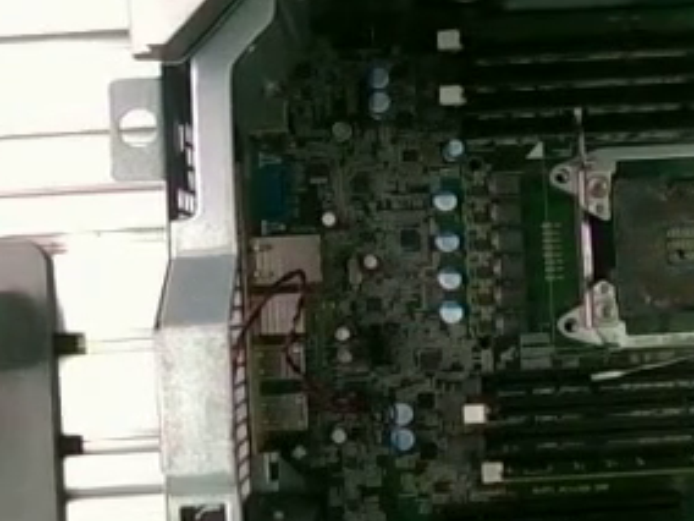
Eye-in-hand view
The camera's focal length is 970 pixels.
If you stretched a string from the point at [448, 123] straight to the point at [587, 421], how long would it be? The distance is about 4.8 inches.
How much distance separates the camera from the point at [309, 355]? I'd estimate 14.0 inches.
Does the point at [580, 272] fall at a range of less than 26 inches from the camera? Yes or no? Yes
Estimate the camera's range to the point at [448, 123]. Estimated at 14.2 inches.
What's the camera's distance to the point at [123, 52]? Looks like 15.4 inches.
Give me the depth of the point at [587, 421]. Around 14.0 inches.
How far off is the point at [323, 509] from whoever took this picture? About 14.1 inches from the camera.
